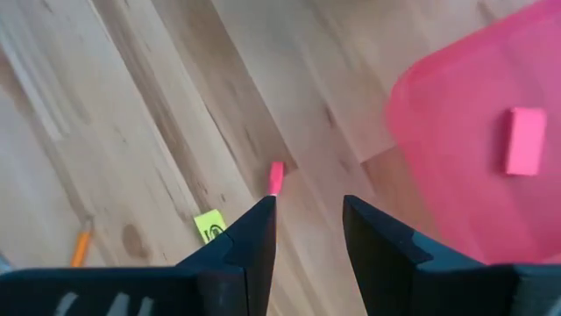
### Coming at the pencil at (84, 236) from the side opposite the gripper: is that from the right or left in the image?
left

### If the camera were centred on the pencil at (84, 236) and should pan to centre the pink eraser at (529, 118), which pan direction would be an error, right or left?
left

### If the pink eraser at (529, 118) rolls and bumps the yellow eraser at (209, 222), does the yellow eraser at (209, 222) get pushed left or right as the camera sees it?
left

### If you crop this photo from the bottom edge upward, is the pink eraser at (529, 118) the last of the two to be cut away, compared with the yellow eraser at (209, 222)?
yes

